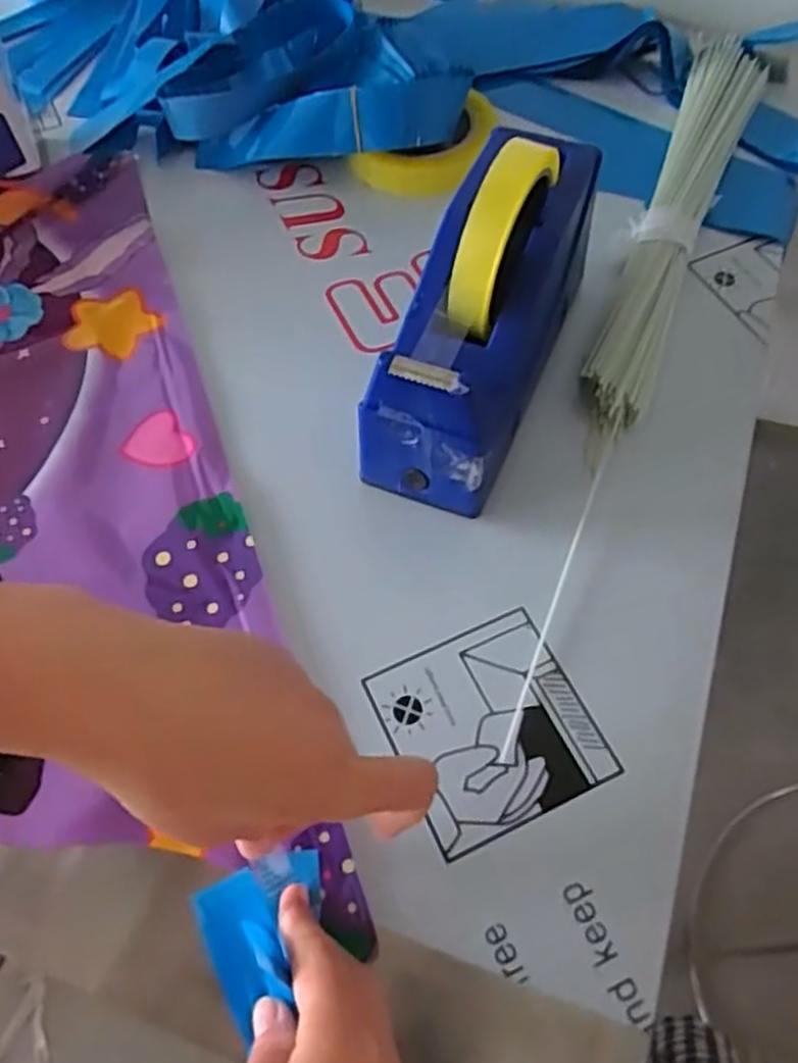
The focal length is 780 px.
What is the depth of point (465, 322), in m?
0.386
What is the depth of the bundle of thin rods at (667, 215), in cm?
53.3
